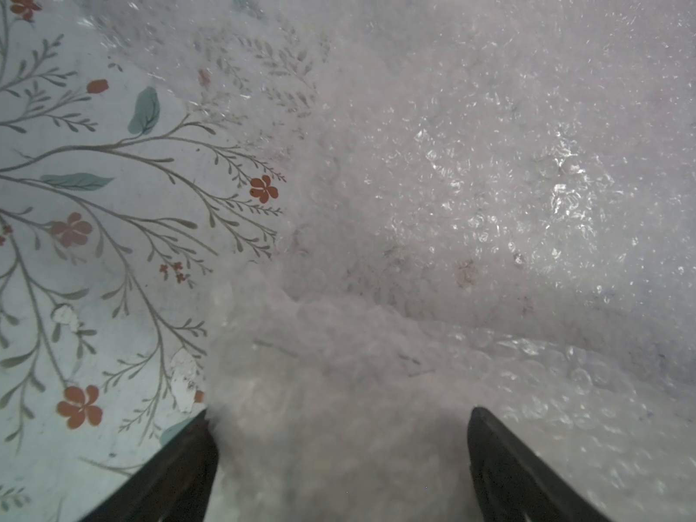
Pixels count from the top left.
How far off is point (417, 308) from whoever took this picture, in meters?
0.164 meters
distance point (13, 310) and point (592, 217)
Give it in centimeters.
32.1 centimeters
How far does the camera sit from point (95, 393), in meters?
0.137 meters
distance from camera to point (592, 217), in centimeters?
18.8 centimeters
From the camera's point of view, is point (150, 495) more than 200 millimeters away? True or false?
false
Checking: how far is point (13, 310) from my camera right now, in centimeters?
13.5 centimeters
